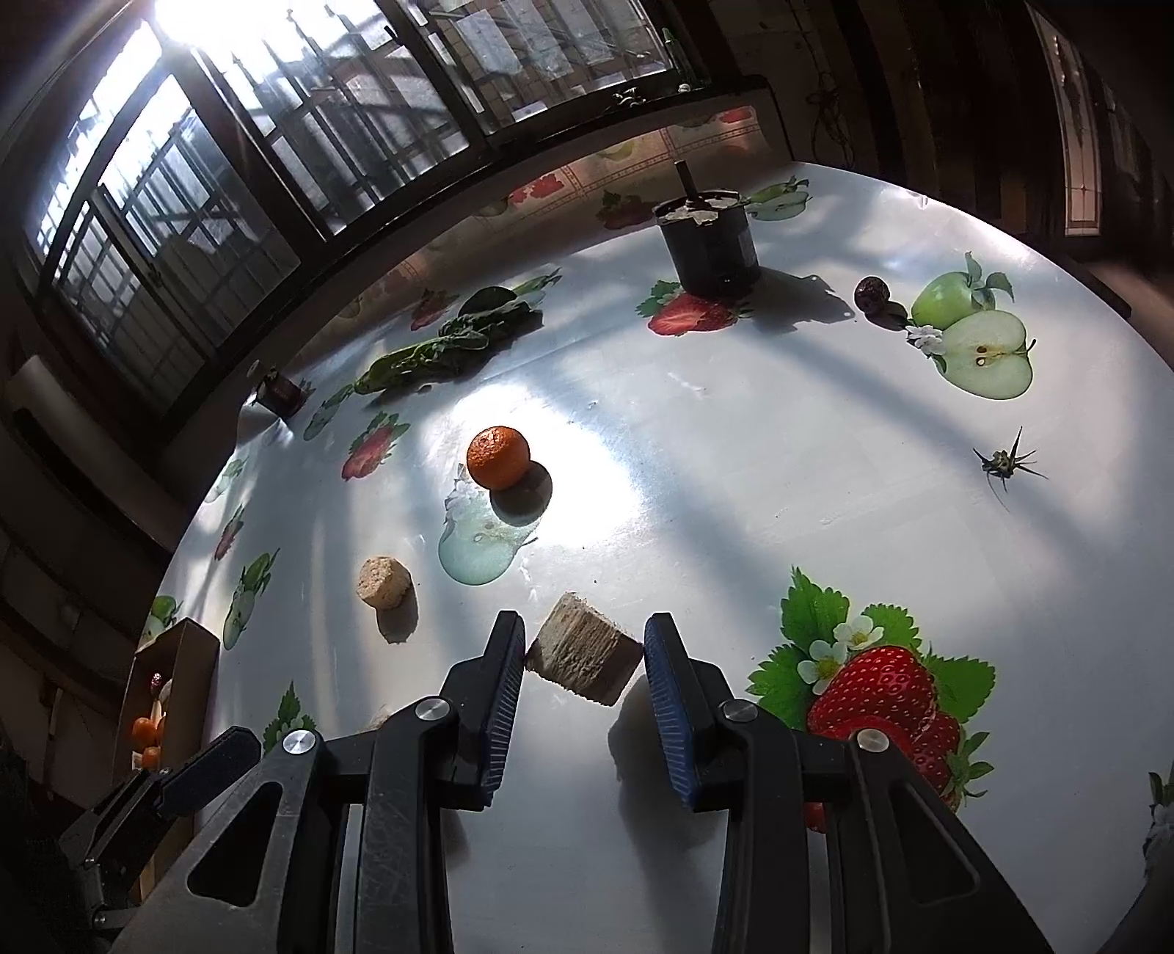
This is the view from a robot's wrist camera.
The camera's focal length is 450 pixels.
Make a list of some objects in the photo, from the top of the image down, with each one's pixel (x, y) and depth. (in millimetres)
- dark brown ball: [872, 294]; 184 mm
- orange tangerine: [498, 457]; 213 mm

